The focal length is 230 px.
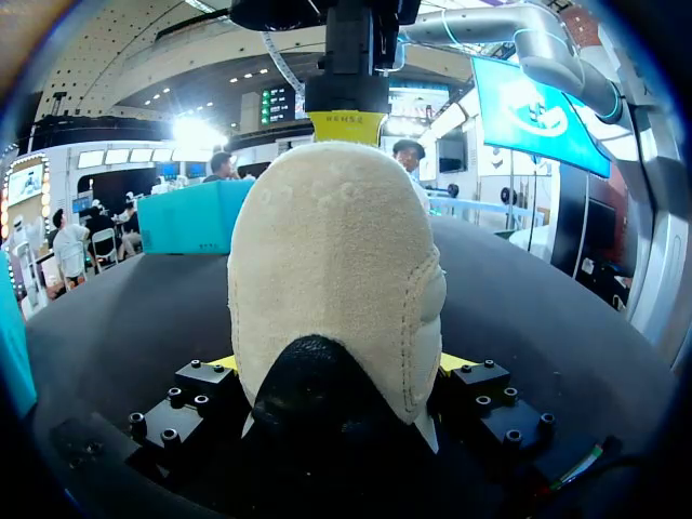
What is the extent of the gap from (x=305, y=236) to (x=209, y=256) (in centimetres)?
41.3

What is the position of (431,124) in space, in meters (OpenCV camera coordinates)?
(2.322, -3.685, 4.886)

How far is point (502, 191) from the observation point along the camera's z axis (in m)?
2.921

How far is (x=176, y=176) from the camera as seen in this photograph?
14.833 ft

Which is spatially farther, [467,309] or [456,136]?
[456,136]

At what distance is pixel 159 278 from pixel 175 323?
0.169 meters

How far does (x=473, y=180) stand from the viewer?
4.216 metres

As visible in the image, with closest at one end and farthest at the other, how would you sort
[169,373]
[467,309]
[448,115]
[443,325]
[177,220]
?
[169,373]
[443,325]
[467,309]
[177,220]
[448,115]

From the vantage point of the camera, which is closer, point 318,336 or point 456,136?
point 318,336

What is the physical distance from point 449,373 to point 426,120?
651.7 cm

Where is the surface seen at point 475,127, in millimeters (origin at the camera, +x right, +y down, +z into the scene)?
(2841, -2979, 3680)

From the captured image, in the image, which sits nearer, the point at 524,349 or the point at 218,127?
the point at 524,349

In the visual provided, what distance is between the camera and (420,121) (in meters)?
4.978

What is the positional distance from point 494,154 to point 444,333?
4648mm

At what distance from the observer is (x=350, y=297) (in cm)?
5.0

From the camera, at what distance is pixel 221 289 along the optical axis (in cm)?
25.6

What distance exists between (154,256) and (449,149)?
18.600ft

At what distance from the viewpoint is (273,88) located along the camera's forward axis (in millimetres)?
5079

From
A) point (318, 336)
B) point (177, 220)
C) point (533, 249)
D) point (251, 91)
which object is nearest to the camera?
point (318, 336)

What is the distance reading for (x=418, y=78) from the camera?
4.238 meters

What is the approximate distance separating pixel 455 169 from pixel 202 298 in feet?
18.404

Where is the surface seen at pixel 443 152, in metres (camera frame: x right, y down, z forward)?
(2.354, -2.631, 4.555)

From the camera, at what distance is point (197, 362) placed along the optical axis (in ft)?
0.229
